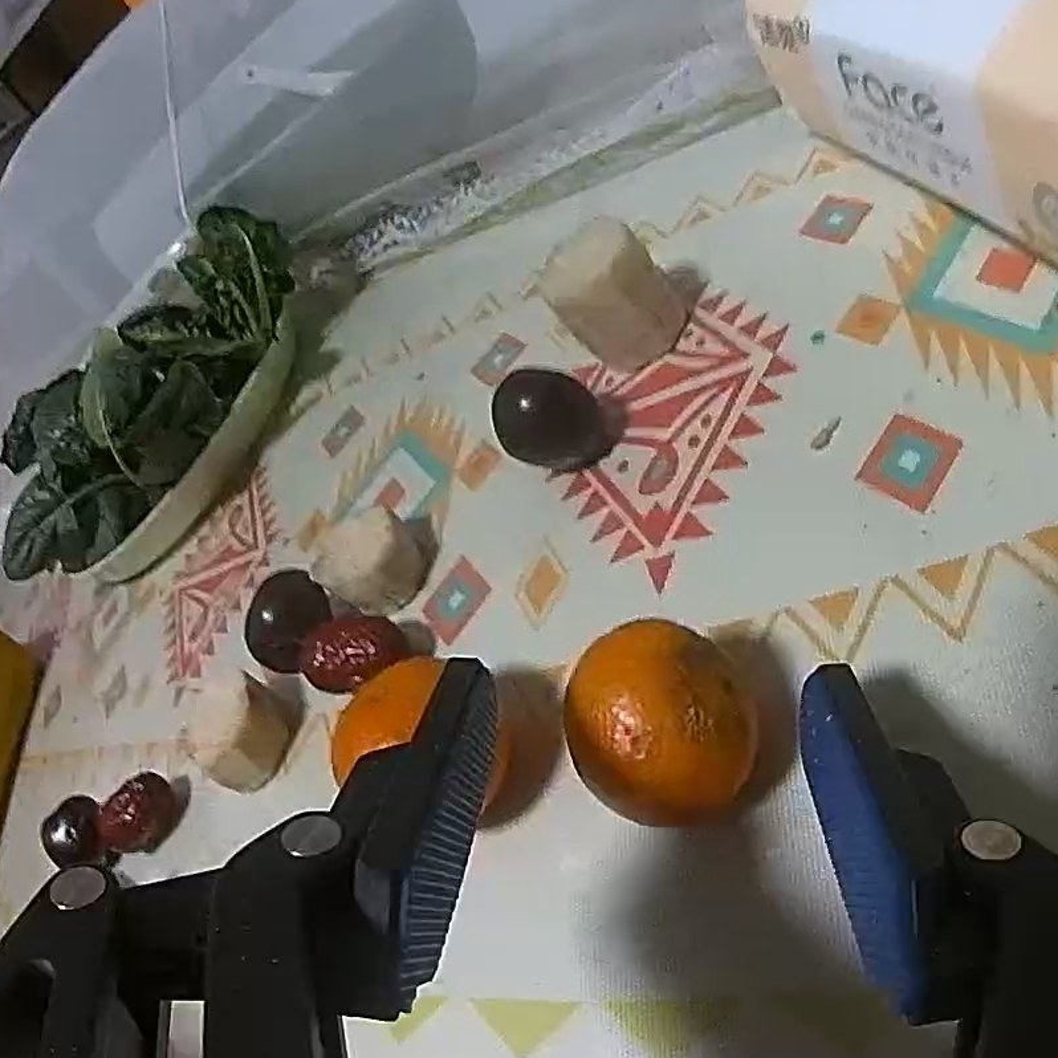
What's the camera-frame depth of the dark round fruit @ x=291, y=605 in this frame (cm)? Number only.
19.6
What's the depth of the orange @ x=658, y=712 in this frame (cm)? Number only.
11.8
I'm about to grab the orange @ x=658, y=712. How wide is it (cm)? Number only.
3.1
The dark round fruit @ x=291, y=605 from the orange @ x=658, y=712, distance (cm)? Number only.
12.2
